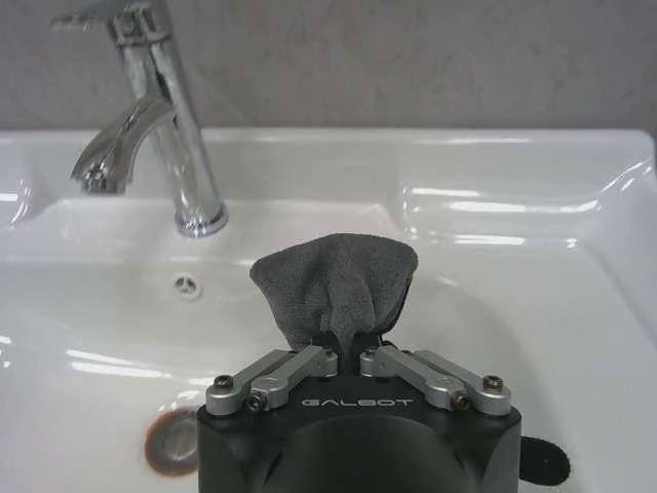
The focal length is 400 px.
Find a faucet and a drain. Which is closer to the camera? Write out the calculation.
Faucet: at (162, 115), depth ≈ 27.9 cm
Drain: at (186, 285), depth ≈ 35.8 cm
Depths: 27.9 < 35.8
Closer: faucet
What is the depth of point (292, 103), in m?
0.377
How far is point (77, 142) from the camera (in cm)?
40.2
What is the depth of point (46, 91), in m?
0.393
